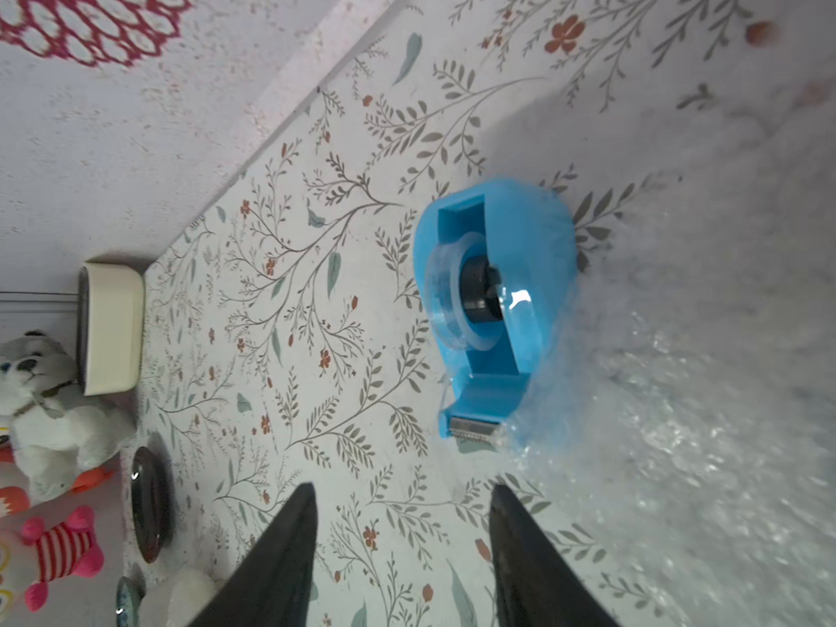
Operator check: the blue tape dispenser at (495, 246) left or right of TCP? Right
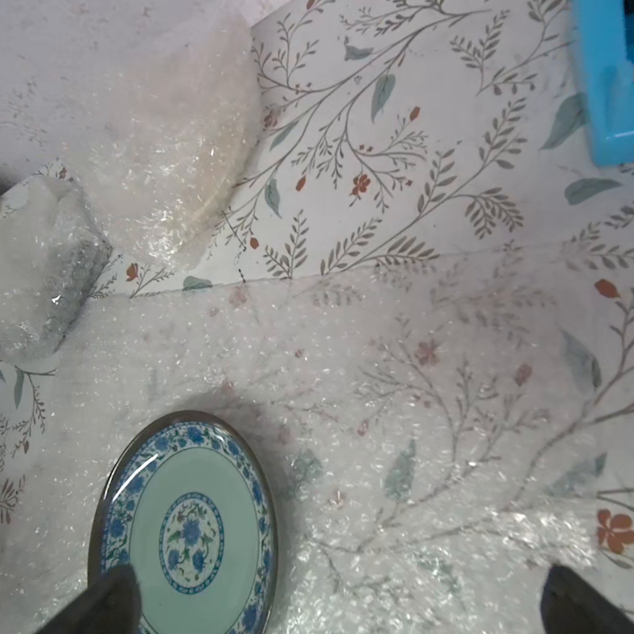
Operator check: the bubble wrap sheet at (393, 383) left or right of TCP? Right
